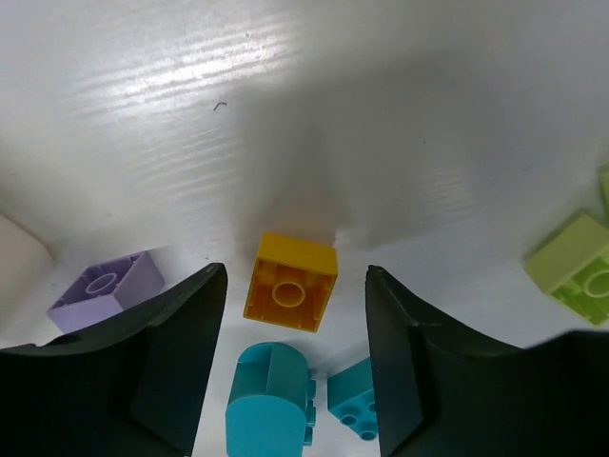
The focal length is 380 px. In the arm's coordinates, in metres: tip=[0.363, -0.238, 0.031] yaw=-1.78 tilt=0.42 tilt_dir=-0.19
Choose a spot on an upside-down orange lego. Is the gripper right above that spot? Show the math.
Upside-down orange lego: at (291, 280)
Spot straight below the gripper: (289, 273)
Gap right in the picture ≈ 0.002 m
Gap up in the picture ≈ 0.000 m
Picture right, in the arm's axes = (cos(yaw), sin(yaw)) = (cos(-1.78), sin(-1.78)) = (-0.208, -0.978)
Picture up, in the arm's axes = (-sin(yaw), cos(yaw)) = (0.978, -0.208)
Move = gap right × picture right + gap up × picture up = 0.002 × (-0.208, -0.978) + 0.000 × (0.978, -0.208) = (0.000, -0.002) m
Goal = tip + move = (0.363, -0.238) + (0.000, -0.002) = (0.363, -0.240) m
Distance to move = √(0.000² + (-0.002)²) = 0.002 m
Lined up (within 0.02 m)? 0.002 < 0.02, so yes
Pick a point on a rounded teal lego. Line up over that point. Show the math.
Rounded teal lego: at (271, 400)
Spot straight below the gripper: (289, 273)
Gap right in the picture ≈ -0.008 m
Gap up in the picture ≈ -0.060 m
Picture right, in the arm's axes = (cos(yaw), sin(yaw)) = (cos(-1.78), sin(-1.78)) = (-0.208, -0.978)
Picture up, in the arm's axes = (-sin(yaw), cos(yaw)) = (0.978, -0.208)
Move = gap right × picture right + gap up × picture up = -0.008 × (-0.208, -0.978) + (-0.060) × (0.978, -0.208) = (-0.057, 0.020) m
Goal = tip + move = (0.363, -0.238) + (-0.057, 0.020) = (0.306, -0.218) m
Distance to move = √((-0.057)² + 0.020²) = 0.060 m
Already lined up (within 0.02 m)? 0.060 ≥ 0.02, so no
